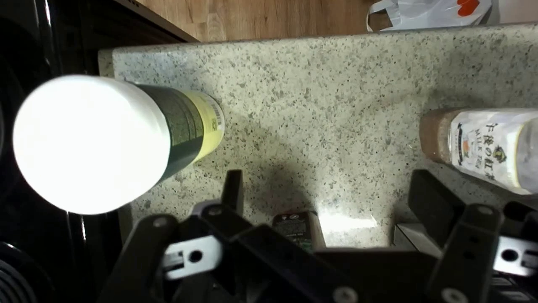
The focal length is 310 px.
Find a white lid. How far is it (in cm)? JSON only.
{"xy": [92, 135], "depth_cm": 18.0}
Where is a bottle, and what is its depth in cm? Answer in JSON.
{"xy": [481, 140], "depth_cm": 24.9}
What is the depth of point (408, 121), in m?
0.374
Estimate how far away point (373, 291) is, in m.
0.081
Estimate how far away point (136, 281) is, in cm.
8.2
